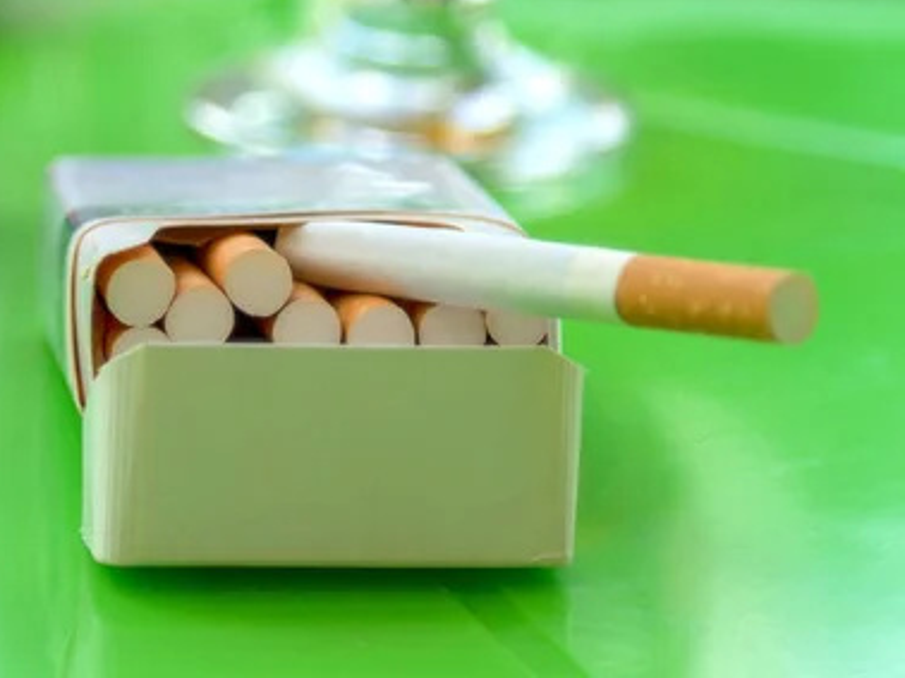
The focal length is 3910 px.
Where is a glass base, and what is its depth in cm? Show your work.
Position in the image: (422, 116)
Endpoints: (197, 97), (628, 130)
Apparent span = √((628 - 197)² + (130 - 97)²) = 432 px
True span ≈ 6.8 cm
Distance from the camera = focal length · true span / apparent span = 3910 · 6.8 / 432 = 61.5 cm
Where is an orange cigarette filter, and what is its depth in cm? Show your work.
Position in the image: (717, 300)
Endpoints: (616, 288), (817, 310)
Apparent span = √((817 - 616)² + (310 - 288)²) = 202 px
True span ≈ 2.1 cm
Distance from the camera = focal length · true span / apparent span = 3910 · 2.1 / 202 = 40.6 cm
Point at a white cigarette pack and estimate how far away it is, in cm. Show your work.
Position in the image: (305, 406)
Endpoints: (46, 271), (573, 516)
Apparent span = √((573 - 46)² + (516 - 271)²) = 581 px
True span ≈ 6.6 cm
Distance from the camera = focal length · true span / apparent span = 3910 · 6.6 / 581 = 44.4 cm
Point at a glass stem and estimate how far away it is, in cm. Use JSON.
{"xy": [410, 13], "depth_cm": 62.4}
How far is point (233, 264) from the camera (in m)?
0.456
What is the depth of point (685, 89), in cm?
64.3
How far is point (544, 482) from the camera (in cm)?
44.9
